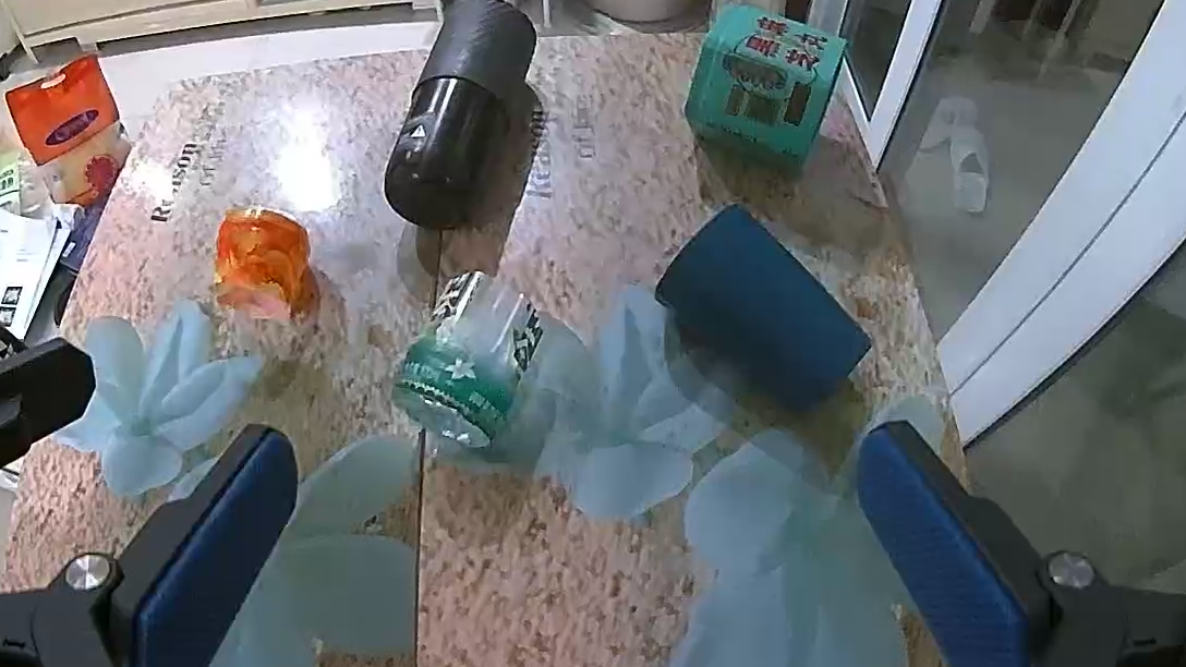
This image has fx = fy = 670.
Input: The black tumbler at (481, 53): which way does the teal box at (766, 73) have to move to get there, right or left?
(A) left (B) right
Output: (A)
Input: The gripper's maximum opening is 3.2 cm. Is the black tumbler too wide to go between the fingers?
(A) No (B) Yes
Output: (B)
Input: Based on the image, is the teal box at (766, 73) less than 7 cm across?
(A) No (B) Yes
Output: (A)
